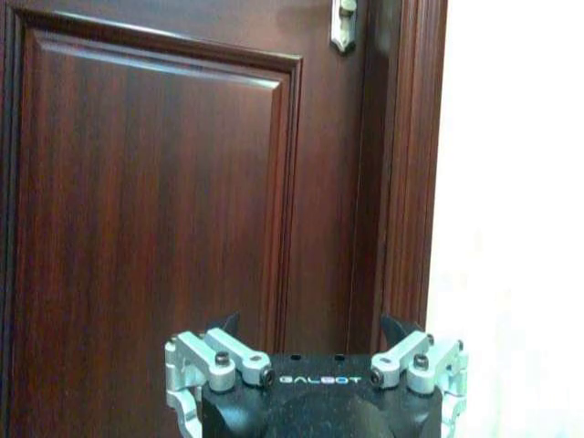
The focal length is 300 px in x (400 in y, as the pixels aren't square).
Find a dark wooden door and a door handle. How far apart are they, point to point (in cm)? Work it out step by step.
Dark wooden door: at (155, 201), depth ~ 48.7 cm
Door handle: at (343, 23), depth ~ 51.7 cm
Difference across the image ~ 39.1 cm
Depth difference = 51.7 - 48.7 = 3.0 cm
Straight-line distance = sqrt(difference across the image**2 + depth difference**2) = sqrt(39.1**2 + 3.0**2) = 39.2 cm
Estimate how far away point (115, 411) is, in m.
0.489
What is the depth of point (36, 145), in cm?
45.7
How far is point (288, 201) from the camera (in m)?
0.522
